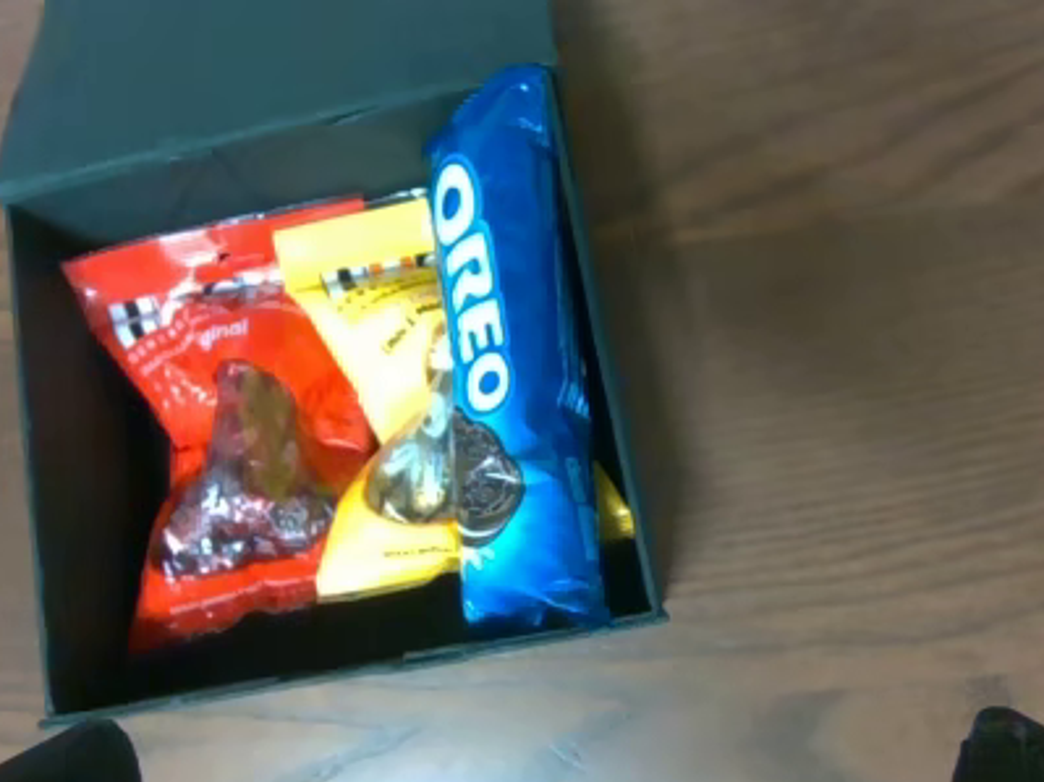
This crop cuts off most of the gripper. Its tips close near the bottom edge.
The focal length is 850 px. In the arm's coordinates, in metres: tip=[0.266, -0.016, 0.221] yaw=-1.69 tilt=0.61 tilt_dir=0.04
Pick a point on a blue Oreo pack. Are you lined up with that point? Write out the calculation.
Blue Oreo pack: at (532, 584)
Where the gripper would land, going straight down: (610, 663)
Offset right in the image ≈ -0.019 m
Offset up in the image ≈ 0.027 m
Image right, in the arm's axes = (cos(yaw), sin(yaw)) = (cos(-1.69), sin(-1.69)) = (-0.119, -0.993)
Image up, in the arm's axes = (-sin(yaw), cos(yaw)) = (0.993, -0.119)
Move = offset right × image right + offset up × image up = -0.019 × (-0.119, -0.993) + 0.027 × (0.993, -0.119) = (0.029, 0.016) m
Goal = tip + move = (0.266, -0.016) + (0.029, 0.016) = (0.295, 0.000) m
Length of the move = √(0.029² + 0.016²) = 0.033 m
Lined up (within 0.02 m)? 0.033 ≥ 0.02, so no
